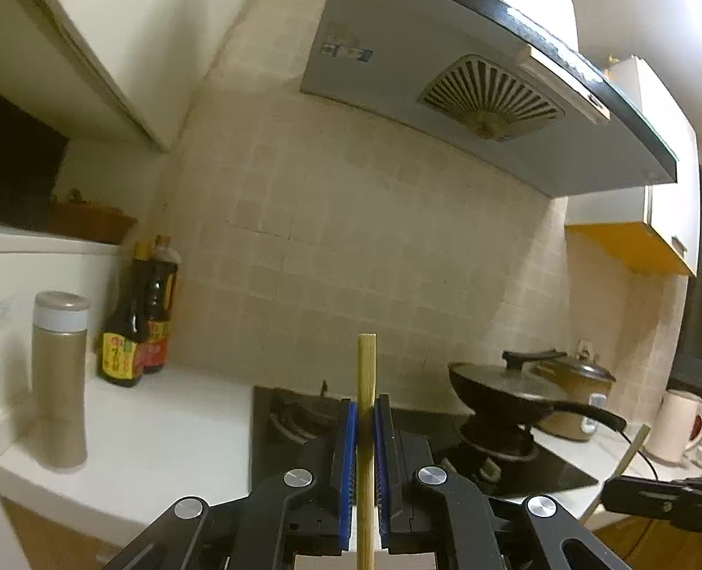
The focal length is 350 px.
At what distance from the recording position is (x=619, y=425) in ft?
1.395

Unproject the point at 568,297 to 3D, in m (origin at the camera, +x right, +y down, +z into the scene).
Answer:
(0.790, 0.027, 1.108)

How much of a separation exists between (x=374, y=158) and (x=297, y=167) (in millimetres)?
207

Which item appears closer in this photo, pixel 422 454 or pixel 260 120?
pixel 422 454

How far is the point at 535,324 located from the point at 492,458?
1.977 feet

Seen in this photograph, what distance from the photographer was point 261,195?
84.2 cm

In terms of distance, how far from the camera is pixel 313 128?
33.96 inches

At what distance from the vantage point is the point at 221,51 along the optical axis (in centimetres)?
78.4

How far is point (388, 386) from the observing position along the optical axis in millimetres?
950

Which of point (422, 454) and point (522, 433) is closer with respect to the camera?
point (422, 454)

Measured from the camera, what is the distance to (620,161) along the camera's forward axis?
0.671 metres

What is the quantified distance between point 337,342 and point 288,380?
0.163 meters

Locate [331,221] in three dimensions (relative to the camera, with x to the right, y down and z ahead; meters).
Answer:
(-0.051, -0.163, 0.888)

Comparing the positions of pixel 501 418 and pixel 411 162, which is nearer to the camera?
pixel 501 418

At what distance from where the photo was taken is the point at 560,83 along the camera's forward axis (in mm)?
462

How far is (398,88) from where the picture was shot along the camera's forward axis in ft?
2.578

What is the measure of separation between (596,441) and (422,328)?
2.315 feet
